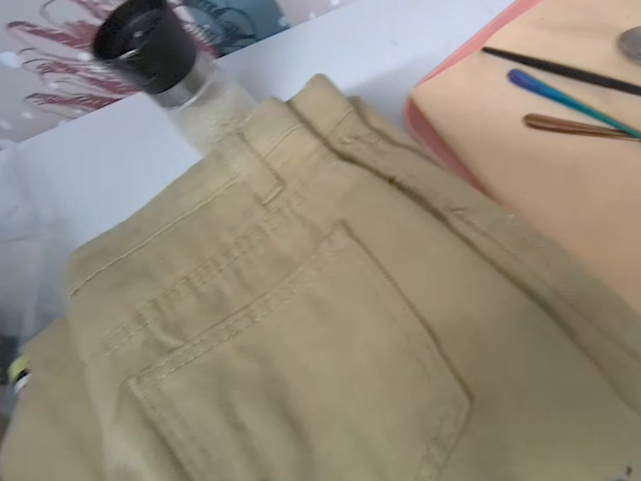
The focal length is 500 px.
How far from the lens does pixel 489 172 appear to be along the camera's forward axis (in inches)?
12.86

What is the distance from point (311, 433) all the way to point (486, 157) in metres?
0.209

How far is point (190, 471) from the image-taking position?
23.3 cm

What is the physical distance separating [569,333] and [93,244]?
269 mm

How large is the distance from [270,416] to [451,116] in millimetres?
236

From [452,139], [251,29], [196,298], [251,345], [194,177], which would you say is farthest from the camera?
[251,29]

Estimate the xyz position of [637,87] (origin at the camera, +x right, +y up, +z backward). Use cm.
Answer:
(21.4, 9.7, -29.4)

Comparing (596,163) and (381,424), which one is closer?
(381,424)

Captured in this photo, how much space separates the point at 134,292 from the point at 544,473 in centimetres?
22.0

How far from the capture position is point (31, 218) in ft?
1.854

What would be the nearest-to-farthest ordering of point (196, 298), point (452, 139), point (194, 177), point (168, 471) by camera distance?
point (168, 471), point (196, 298), point (194, 177), point (452, 139)

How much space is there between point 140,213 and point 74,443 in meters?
0.116

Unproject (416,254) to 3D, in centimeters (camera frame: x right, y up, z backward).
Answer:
(4.6, -0.6, -22.7)

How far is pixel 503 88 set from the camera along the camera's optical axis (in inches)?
13.87

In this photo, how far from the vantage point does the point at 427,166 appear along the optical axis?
24.5 centimetres

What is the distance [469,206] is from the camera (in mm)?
219

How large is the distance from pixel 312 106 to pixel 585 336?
195 mm

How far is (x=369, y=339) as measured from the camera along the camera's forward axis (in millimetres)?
228

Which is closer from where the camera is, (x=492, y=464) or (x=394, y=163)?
(x=492, y=464)

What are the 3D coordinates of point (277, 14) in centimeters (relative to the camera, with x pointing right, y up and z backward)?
(-4.0, 22.6, -54.6)

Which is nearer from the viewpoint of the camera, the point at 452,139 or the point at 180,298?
the point at 180,298

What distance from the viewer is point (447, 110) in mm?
364

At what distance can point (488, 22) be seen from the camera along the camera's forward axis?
0.400 metres
